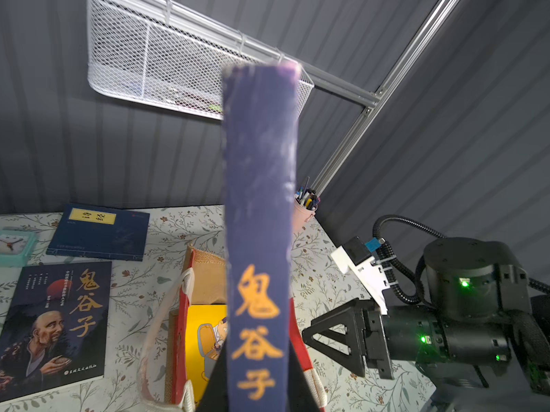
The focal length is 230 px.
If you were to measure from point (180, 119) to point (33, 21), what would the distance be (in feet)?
0.86

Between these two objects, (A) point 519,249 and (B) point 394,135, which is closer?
(A) point 519,249

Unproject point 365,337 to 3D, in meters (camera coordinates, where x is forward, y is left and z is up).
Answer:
(0.272, -0.101, -0.139)

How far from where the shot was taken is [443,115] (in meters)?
0.67

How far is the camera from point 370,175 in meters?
0.84

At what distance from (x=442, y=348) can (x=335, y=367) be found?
40.9 centimetres

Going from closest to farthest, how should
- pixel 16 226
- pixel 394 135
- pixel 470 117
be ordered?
1. pixel 16 226
2. pixel 470 117
3. pixel 394 135

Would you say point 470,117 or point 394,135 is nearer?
point 470,117

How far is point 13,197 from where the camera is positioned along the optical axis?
45.8cm

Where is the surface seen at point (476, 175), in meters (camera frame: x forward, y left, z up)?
(0.626, -0.499, 0.071)

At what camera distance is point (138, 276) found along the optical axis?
0.51 metres

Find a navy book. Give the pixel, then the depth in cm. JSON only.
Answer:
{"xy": [98, 231], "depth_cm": 51.4}

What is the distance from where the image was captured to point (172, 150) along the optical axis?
572mm

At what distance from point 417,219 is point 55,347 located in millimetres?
891

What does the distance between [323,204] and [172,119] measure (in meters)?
0.68

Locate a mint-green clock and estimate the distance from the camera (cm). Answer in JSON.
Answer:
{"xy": [9, 246], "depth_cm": 39.5}

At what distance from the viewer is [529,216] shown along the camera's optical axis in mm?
562

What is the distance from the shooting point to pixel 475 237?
24.91 inches

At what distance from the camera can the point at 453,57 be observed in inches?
25.69
